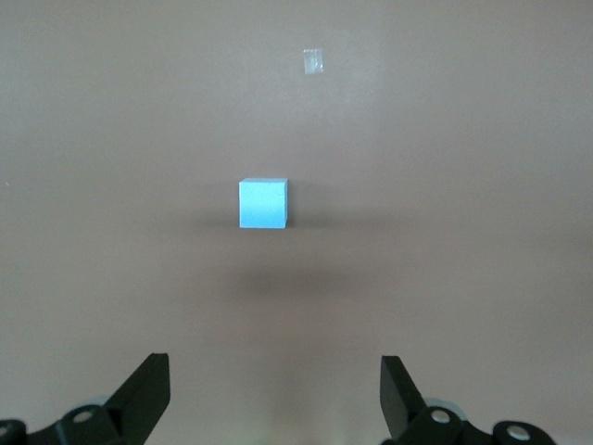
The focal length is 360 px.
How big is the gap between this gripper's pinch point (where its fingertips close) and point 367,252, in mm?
391

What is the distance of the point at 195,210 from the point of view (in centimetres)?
52.7

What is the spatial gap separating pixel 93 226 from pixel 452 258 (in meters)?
0.542

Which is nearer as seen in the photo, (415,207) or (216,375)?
(415,207)

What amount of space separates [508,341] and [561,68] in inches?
15.99

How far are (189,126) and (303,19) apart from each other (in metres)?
0.206

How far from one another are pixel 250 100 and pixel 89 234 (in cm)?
31.4

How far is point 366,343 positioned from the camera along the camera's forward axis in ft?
1.888

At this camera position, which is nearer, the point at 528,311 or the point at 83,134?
the point at 83,134

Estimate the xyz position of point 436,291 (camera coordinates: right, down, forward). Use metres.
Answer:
(0.212, 0.100, 0.552)

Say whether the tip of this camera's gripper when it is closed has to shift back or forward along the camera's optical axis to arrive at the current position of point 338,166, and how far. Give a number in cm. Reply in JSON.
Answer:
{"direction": "forward", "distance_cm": 34.3}

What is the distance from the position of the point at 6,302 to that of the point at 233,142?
0.449 m

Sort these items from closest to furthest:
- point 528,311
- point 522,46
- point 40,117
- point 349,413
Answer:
point 522,46 < point 40,117 < point 528,311 < point 349,413

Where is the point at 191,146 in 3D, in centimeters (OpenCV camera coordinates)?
(-15.2, -11.3, 50.4)

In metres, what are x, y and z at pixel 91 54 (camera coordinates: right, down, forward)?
(-0.278, -0.230, 0.475)

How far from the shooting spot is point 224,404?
0.609 m

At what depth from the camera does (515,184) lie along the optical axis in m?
0.509

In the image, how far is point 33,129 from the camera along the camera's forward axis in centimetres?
50.1

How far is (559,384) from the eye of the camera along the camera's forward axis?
1.931ft

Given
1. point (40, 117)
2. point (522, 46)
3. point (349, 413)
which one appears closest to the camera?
point (522, 46)

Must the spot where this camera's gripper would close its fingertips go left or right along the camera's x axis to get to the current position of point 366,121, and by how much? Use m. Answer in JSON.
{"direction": "right", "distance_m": 0.102}

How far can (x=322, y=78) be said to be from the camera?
47.9 cm

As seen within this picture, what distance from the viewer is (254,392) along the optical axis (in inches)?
23.71

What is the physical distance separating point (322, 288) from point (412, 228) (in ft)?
0.532

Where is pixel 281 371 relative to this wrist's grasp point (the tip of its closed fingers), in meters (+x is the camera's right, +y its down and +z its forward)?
(-0.020, 0.177, 0.427)

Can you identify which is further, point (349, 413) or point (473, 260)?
point (349, 413)

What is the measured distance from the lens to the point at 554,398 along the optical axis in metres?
0.595
